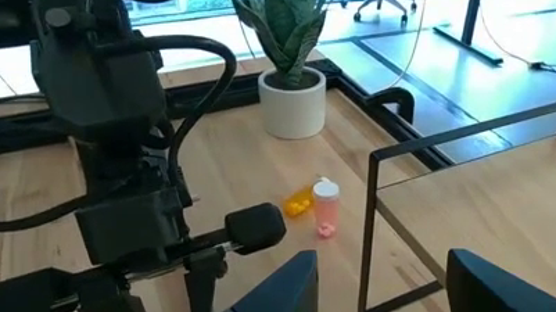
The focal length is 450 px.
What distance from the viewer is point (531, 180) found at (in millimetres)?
324

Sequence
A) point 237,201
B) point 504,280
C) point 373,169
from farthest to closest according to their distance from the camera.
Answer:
1. point 237,201
2. point 373,169
3. point 504,280

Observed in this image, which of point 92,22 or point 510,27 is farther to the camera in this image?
point 510,27

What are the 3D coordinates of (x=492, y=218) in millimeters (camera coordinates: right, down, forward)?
(147, 42, 289)

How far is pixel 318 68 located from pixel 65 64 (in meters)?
0.592

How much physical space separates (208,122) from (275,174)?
17.2 centimetres

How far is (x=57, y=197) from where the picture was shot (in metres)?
0.577

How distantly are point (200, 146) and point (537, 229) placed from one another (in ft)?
1.563

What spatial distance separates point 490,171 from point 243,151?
14.81 inches

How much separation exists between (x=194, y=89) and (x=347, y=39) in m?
2.822

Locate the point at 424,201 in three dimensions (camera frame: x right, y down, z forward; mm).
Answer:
(104, 32, 307)

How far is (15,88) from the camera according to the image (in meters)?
0.834

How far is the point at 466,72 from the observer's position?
9.433 feet

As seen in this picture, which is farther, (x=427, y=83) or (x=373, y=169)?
(x=427, y=83)

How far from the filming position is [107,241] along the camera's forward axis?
26.7 centimetres

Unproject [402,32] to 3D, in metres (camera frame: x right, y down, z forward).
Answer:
(0.981, -0.965, 3.490)

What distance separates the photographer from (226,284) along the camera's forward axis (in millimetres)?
444

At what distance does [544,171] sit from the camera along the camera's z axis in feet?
1.095

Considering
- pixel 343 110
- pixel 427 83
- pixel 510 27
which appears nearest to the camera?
pixel 343 110

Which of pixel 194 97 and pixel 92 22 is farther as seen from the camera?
pixel 194 97

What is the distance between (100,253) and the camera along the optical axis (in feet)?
0.873

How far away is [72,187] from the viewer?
0.592 meters

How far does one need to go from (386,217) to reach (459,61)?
3051 millimetres
